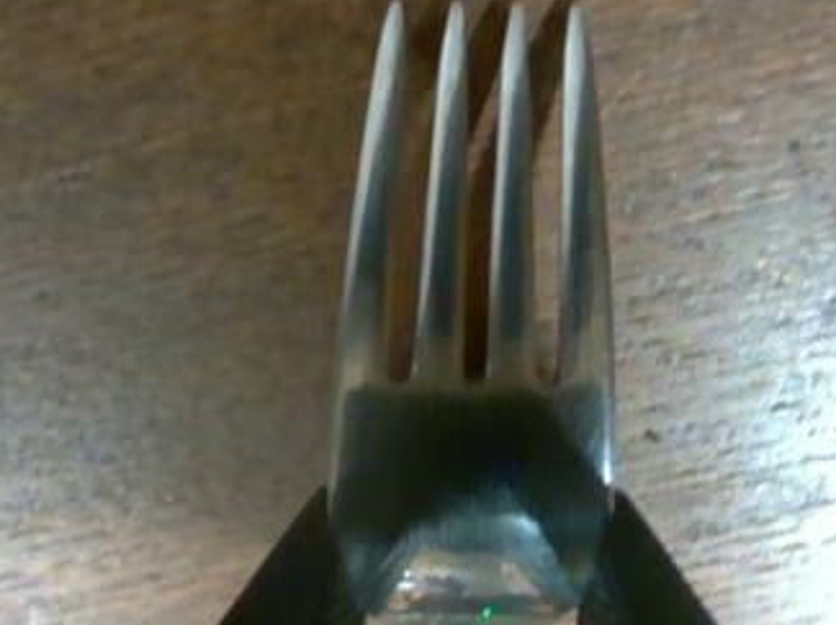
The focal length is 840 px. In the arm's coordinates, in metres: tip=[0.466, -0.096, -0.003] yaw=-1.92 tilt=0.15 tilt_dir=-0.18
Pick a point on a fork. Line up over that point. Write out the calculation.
Fork: at (474, 453)
Going straight down, the gripper lands at: (462, 511)
Error right in the image ≈ 0.002 m
Error up in the image ≈ 0.018 m
Image right, in the arm's axes = (cos(yaw), sin(yaw)) = (cos(-1.92), sin(-1.92)) = (-0.342, -0.940)
Image up, in the arm's axes = (-sin(yaw), cos(yaw)) = (0.940, -0.342)
Move = error right * image right + error up * image up = 0.002 * (-0.342, -0.940) + 0.018 * (0.940, -0.342) = (0.016, -0.008) m
Target = tip + move = (0.466, -0.096) + (0.016, -0.008) = (0.482, -0.104) m
Length of the move = sqrt(0.016^2 + (-0.008)^2) = 0.018 m
Lined up to begin with (within 0.02 m)? 0.018 < 0.02, so yes
